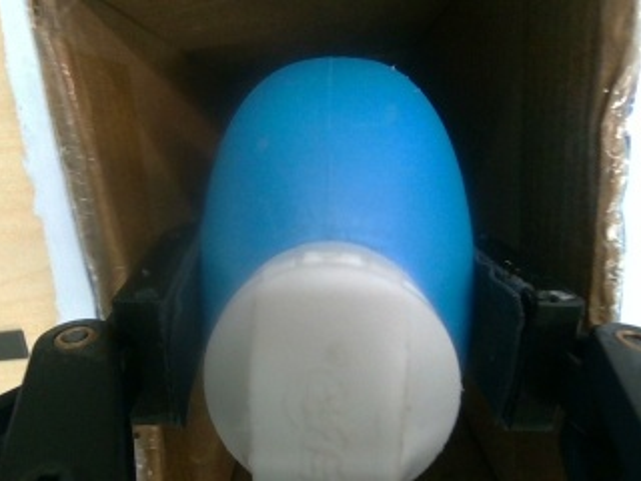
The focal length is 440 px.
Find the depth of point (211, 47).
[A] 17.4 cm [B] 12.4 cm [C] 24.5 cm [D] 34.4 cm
B
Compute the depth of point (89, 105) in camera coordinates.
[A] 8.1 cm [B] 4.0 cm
A
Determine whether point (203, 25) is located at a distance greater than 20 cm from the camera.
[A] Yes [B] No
B
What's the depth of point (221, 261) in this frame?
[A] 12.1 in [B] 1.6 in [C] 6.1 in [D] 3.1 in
D
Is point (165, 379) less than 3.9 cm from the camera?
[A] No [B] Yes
A
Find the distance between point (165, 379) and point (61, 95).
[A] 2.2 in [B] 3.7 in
A
